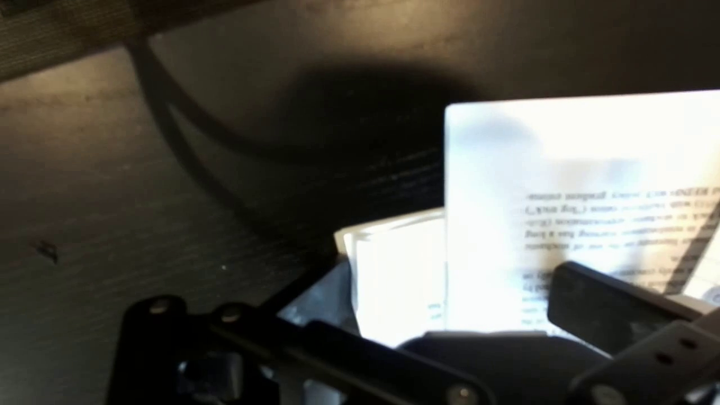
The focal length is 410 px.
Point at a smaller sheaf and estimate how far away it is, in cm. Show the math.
Pixel: (394, 270)
Opposite edges: (352, 285), (445, 273)
Size in pixels = sqrt((445 - 352)^2 + (285 - 273)^2) = 94 px
Actual size ≈ 3.3 cm
Distance from the camera = focal length * actual size / size in pixels = 410 * 3.3 / 94 = 14.4 cm
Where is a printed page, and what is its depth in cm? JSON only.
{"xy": [585, 196], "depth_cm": 13.4}
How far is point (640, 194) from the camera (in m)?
0.133
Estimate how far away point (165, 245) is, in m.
0.140
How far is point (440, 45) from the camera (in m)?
0.121
